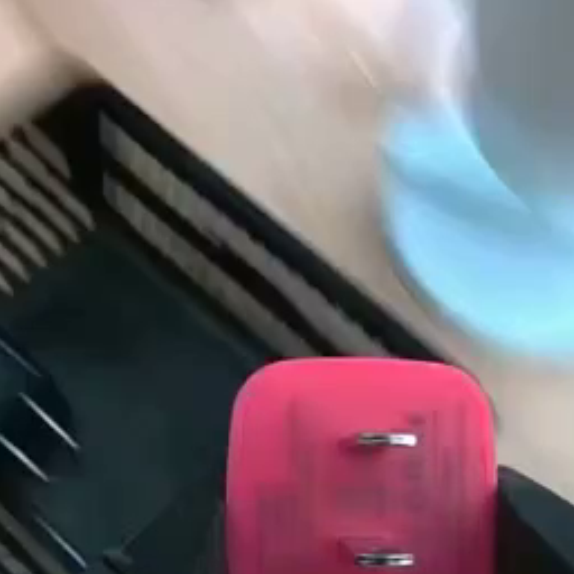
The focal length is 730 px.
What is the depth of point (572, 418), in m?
0.237
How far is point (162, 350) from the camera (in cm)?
23.4
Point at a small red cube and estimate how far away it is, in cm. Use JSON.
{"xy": [357, 494], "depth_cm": 9.0}
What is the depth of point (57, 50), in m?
0.278
